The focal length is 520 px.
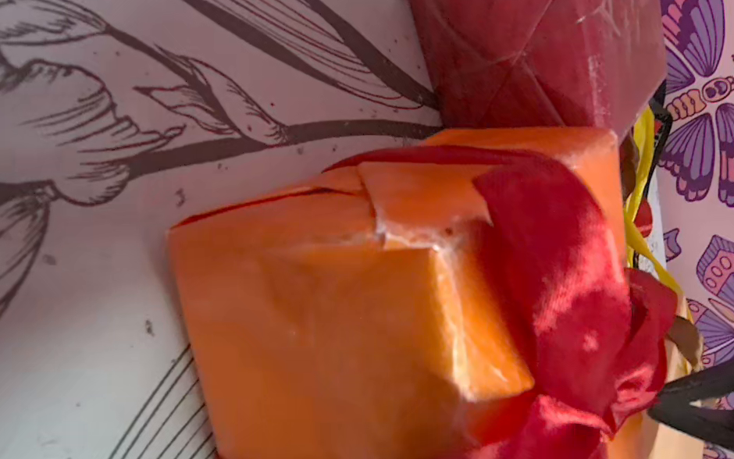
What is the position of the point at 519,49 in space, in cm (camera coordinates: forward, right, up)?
(19.5, 5.9, 6.5)

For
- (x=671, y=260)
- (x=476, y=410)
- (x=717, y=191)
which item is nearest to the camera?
(x=476, y=410)

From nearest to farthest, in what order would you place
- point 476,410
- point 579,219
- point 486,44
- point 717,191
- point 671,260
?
1. point 476,410
2. point 579,219
3. point 486,44
4. point 717,191
5. point 671,260

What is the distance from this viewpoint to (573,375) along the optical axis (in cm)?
11.3

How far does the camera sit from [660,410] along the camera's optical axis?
0.690 feet

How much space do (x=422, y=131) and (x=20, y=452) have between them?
166mm

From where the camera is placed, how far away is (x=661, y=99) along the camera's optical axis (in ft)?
1.836

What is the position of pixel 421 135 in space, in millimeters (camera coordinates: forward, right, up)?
(227, 24, 39)

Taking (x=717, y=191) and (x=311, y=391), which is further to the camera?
(x=717, y=191)

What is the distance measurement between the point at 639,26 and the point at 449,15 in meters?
0.094

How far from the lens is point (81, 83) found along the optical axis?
12.7cm

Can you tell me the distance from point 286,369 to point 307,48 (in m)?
0.104

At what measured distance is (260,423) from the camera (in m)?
0.129

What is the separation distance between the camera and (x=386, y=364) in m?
0.104

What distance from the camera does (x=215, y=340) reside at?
0.130 metres

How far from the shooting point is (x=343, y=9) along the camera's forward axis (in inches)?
7.60

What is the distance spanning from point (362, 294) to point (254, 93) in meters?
0.084

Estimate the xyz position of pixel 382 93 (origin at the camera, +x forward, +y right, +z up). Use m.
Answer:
(0.208, 0.007, 0.051)

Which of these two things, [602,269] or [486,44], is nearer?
[602,269]

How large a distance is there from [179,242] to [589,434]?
0.339 feet

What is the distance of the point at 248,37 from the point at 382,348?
0.102 metres

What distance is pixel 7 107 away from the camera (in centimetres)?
11.7

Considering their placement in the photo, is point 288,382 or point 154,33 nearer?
point 288,382
